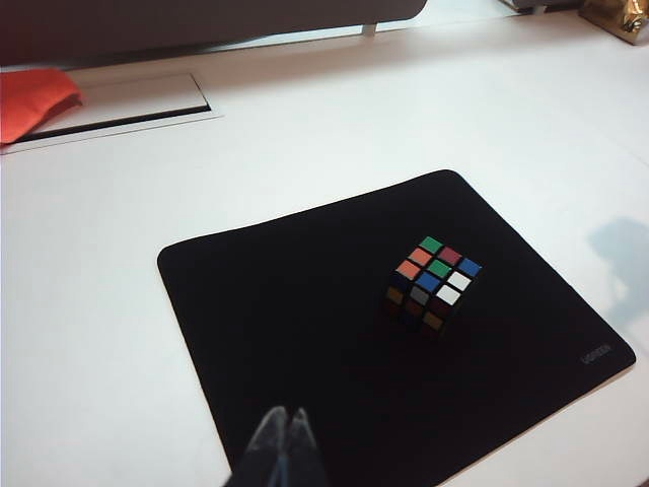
**Question:** how long is the thing, the cube
I need it in cm. Reply in plain English.
**Answer:** It comes to about 8.2 centimetres.

**Question:** Judging by the image, how wide do you think the cube is? I need it in cm. Reply in plain English.
**Answer:** 5.7 centimetres wide.

